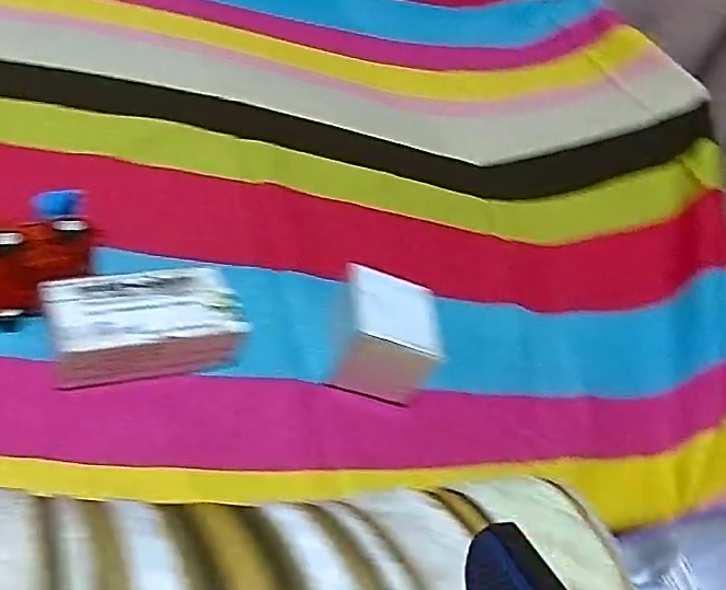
Question: Camera-to-pixel (388, 319) range (inches)? Digits only.
Answer: 11

Question: In terms of depth, which comes first from the camera: pixel (309, 563) or pixel (621, 374)?
Answer: pixel (309, 563)

Question: Let me check the distance from pixel (621, 374) to pixel (184, 252). Report lengths in inches. Digits only.
Answer: 11

Question: Tell me how far into the scene pixel (217, 344) sits, measured from the camera. Report lengths in inches. Digits only.
Answer: 10

